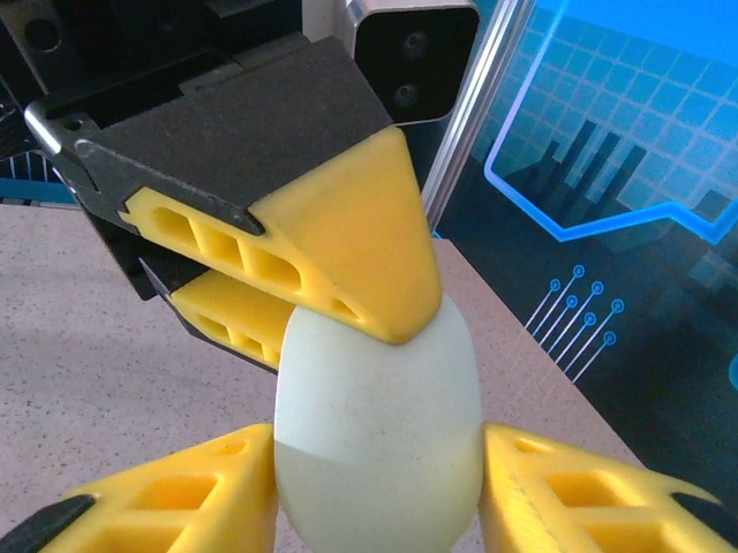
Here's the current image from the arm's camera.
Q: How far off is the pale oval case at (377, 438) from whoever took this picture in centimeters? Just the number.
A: 8.3
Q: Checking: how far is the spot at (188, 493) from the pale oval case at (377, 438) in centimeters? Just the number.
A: 3.3
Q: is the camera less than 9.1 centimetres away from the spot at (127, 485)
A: yes
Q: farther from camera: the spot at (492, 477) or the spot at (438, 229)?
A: spot at (438, 229)
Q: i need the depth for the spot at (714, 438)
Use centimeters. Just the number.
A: 47.3
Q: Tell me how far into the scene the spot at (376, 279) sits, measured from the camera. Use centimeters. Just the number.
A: 8.2
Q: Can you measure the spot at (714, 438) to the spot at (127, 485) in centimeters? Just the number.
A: 58.6
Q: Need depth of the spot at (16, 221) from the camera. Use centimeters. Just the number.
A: 53.8
